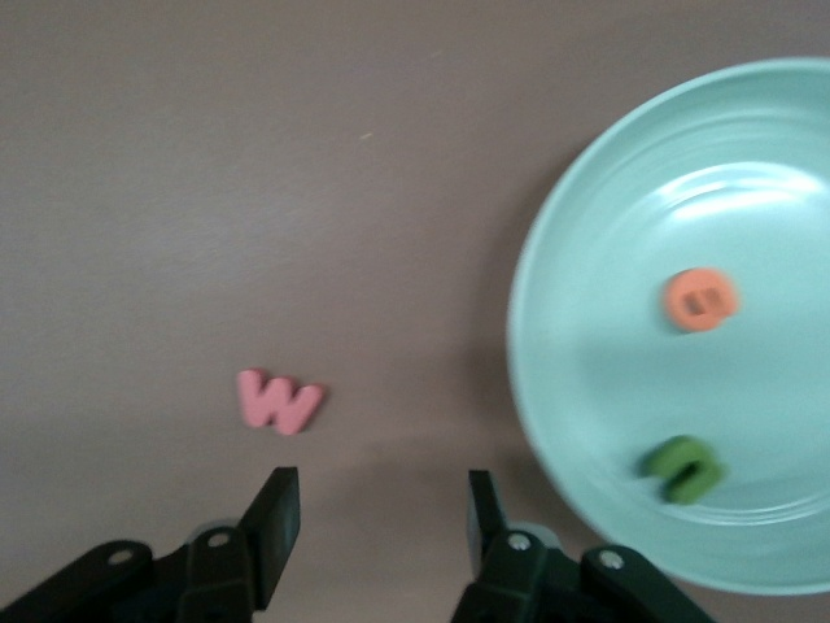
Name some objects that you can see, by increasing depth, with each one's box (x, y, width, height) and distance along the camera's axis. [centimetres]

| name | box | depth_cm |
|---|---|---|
| turquoise plate | [508, 58, 322, 536] | 20.0 |
| pink letter w | [237, 369, 87, 66] | 21.7 |

